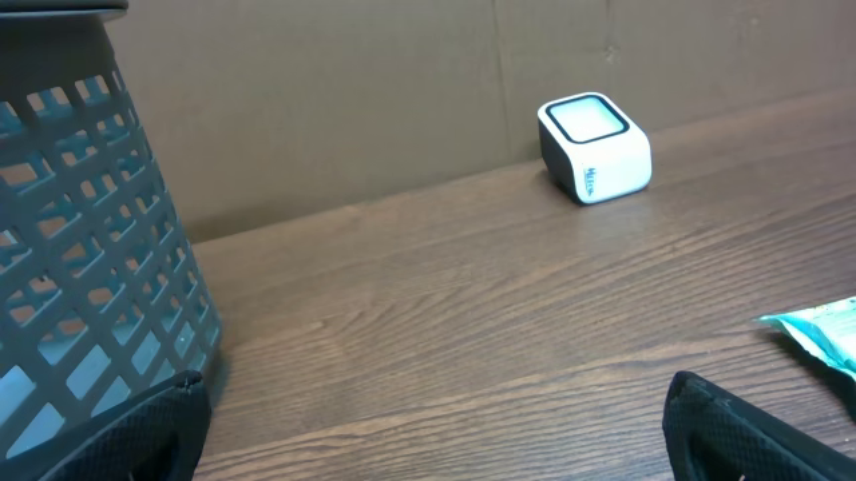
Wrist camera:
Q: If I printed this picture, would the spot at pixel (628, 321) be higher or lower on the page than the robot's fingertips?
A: Higher.
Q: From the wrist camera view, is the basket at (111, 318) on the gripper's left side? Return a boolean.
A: True
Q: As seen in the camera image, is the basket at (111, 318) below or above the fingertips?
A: Above.
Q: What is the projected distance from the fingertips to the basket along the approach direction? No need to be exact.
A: 114 millimetres.
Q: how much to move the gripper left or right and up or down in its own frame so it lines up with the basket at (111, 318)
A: 167 millimetres to the left and 64 millimetres down.
